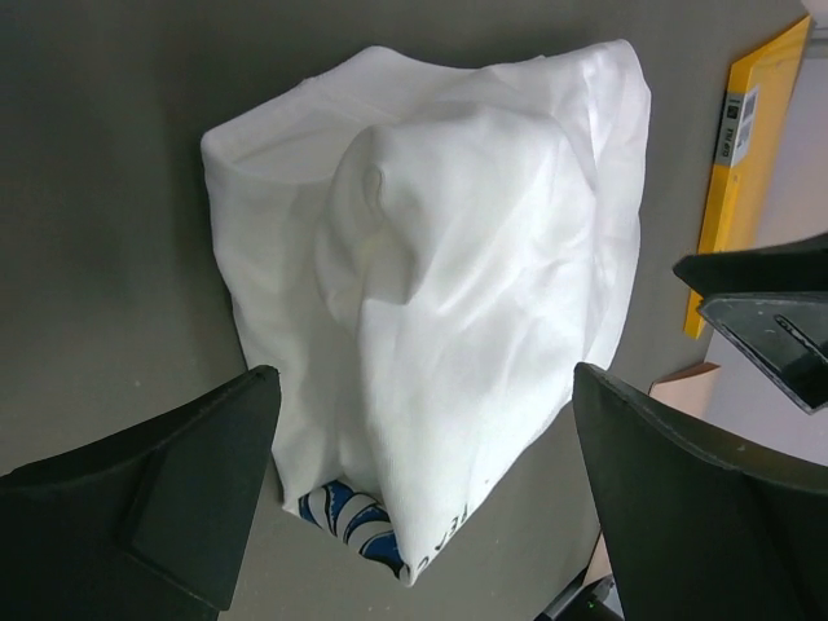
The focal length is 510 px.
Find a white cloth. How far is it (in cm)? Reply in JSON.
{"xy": [427, 223], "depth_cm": 14.8}
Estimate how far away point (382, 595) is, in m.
0.334
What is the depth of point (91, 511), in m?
0.067
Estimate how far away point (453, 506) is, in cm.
19.6
